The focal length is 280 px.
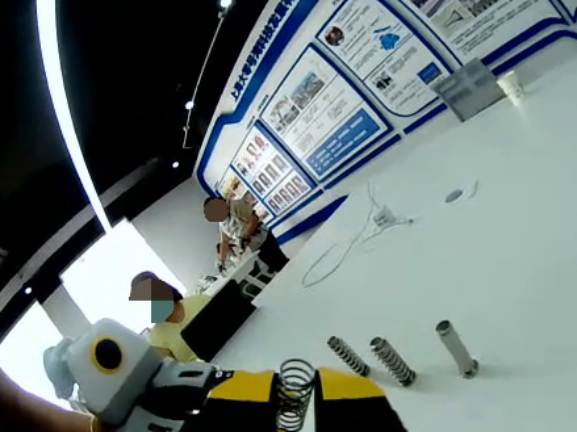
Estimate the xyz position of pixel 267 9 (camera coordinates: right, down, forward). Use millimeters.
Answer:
(-215, -1963, 2075)

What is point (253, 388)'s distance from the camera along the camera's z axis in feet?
0.271

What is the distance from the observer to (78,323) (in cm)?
329.5

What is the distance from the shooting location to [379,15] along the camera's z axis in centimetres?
159.8

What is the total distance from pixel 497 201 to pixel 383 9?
6.613ft

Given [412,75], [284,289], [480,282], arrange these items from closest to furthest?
[480,282] → [284,289] → [412,75]

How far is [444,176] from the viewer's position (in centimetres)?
54.9

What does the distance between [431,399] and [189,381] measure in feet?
0.600

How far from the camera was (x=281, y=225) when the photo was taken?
13.823ft

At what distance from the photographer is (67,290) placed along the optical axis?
3.389 meters

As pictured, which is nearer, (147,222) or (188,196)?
(147,222)

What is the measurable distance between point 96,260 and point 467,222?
16.273ft

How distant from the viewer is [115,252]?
398.8cm

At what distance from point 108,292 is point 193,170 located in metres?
2.681

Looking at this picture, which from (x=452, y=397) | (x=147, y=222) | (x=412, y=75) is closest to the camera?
(x=452, y=397)

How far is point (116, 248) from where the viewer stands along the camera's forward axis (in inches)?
158.32

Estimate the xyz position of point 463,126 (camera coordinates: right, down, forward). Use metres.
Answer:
(0.595, -0.323, 0.781)

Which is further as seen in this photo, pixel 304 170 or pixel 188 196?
pixel 188 196

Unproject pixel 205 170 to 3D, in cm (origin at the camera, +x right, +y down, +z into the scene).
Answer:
(-143.5, -81.3, 461.8)

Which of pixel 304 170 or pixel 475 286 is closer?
pixel 475 286

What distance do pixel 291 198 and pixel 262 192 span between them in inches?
20.87

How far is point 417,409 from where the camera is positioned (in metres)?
0.159

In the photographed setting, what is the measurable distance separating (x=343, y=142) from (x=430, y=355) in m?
2.593
